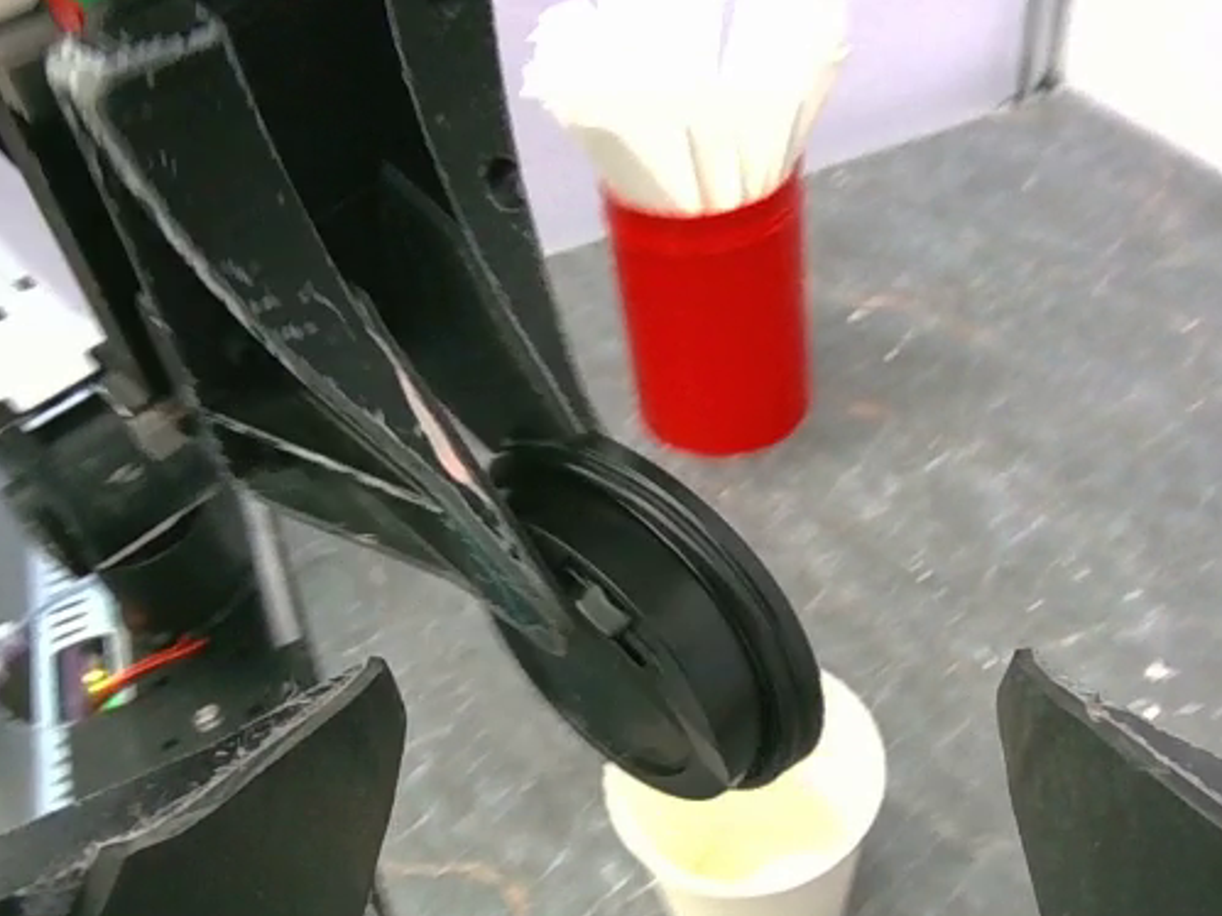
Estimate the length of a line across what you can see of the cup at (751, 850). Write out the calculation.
Physical size: about 7.6 cm
Endpoints: (658, 891), (881, 795)
Apparent size = sqrt((881 - 658)^2 + (891 - 795)^2) = 243 px
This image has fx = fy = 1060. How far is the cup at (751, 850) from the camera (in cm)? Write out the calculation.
Depth = focal length * physical size / apparent size = 1060 * 7.6 / 243 = 33.2 cm
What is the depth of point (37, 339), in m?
0.430
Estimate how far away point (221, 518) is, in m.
0.525
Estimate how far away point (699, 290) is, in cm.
53.1
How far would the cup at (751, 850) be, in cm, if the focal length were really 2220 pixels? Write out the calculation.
Depth = focal length * physical size / apparent size = 2220 * 7.6 / 243 = 69.4 cm
